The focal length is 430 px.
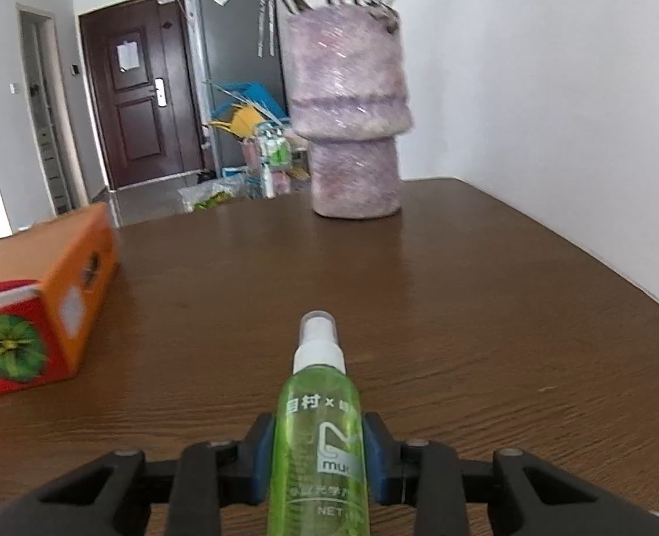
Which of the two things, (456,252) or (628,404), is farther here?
(456,252)

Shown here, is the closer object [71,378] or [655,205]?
[71,378]

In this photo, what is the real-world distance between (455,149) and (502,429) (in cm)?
54.9

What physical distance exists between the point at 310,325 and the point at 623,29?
0.370m

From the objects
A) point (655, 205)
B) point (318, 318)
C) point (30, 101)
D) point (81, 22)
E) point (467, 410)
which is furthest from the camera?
point (81, 22)

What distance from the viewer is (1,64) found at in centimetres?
217.8

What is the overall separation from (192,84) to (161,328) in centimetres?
460.4

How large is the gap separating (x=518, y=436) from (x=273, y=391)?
14.0 centimetres

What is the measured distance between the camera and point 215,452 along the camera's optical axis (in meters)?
0.086

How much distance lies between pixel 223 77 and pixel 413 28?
2391mm

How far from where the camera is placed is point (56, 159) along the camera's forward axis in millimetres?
3266

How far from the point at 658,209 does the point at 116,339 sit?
461 mm

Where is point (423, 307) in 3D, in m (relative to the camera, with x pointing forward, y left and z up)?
(0.312, -0.069, -0.029)

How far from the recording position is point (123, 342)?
304 millimetres

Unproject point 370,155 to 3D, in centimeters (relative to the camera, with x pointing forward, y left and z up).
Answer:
(46.4, -4.6, 12.5)

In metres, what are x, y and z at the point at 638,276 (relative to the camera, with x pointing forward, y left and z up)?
(0.321, -0.282, 0.002)

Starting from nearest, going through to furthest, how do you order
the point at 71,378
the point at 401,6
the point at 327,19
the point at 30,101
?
the point at 71,378 < the point at 327,19 < the point at 401,6 < the point at 30,101

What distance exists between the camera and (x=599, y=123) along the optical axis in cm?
33.9

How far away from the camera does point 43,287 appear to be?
24.0 centimetres

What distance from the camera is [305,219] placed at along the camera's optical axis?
1.669ft

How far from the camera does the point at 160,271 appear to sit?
419mm

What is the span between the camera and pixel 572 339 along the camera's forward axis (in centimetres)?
26.2

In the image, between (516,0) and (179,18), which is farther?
(179,18)
